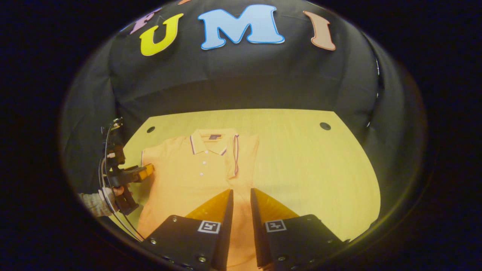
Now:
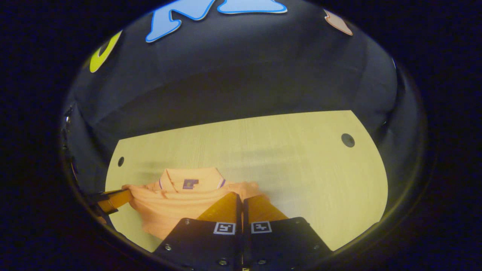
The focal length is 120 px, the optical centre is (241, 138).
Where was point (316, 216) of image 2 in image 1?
[302, 164]
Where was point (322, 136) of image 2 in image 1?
[306, 122]
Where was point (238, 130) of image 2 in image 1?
[250, 115]
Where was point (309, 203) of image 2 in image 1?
[295, 154]
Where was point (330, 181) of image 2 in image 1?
[310, 145]
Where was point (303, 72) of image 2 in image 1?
[294, 81]
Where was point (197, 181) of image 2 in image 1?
[220, 135]
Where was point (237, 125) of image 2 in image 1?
[249, 113]
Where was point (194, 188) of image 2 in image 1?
[217, 139]
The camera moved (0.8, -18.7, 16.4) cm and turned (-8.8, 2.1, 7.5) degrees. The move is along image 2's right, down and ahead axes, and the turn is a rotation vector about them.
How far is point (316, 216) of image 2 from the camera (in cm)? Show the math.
Same point in image 1: (302, 164)
Lens distortion: too large to triangulate
Depth by eye ≈ 17.6 cm
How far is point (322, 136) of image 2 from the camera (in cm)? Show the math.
Same point in image 1: (306, 122)
Lens distortion: too large to triangulate
Depth by eye ≈ 32.0 cm
